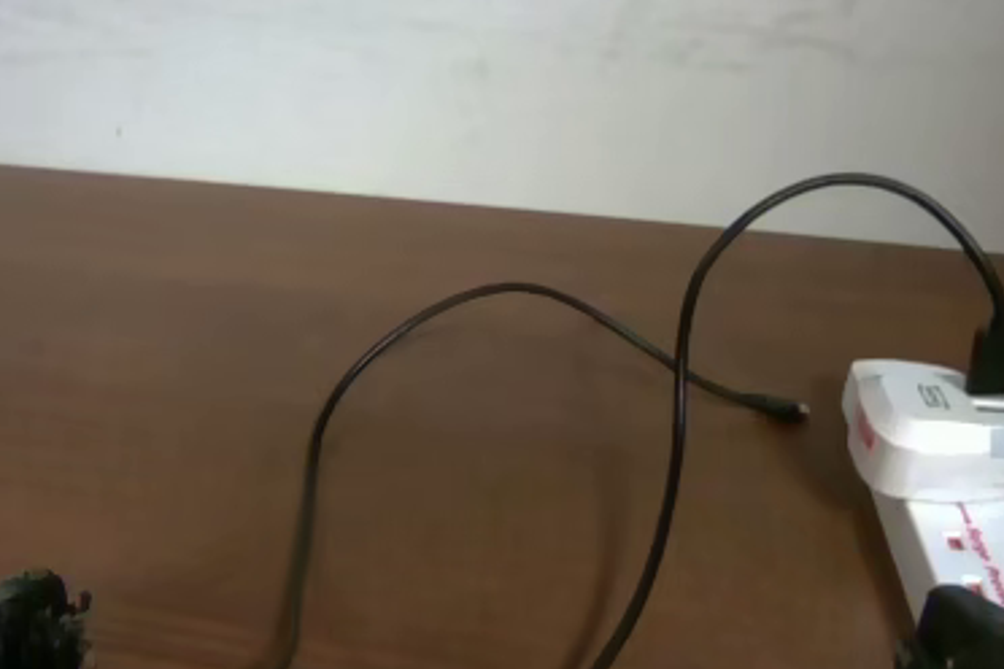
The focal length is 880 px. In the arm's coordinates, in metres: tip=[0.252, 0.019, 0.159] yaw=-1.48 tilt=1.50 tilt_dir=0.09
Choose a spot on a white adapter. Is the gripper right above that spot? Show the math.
White adapter: pixel (954, 451)
Going straight down, the gripper lands: below the image
Error right in the image ≈ 0.175 m
Error up in the image ≈ 0.198 m
Image right, in the arm's axes = (cos(yaw), sin(yaw)) = (cos(-1.48), sin(-1.48)) = (0.091, -0.996)
Image up, in the arm's axes = (-sin(yaw), cos(yaw)) = (0.996, 0.091)
Move = error right · image right + error up · image up = 0.175 · (0.091, -0.996) + 0.198 · (0.996, 0.091) = (0.213, -0.156) m
New position = tip + move = (0.252, 0.019) + (0.213, -0.156) = (0.465, -0.137) m
Distance to move = √(0.213² + (-0.156)²) = 0.264 m
Lined up (within 0.02 m)? 0.264 ≥ 0.02, so no
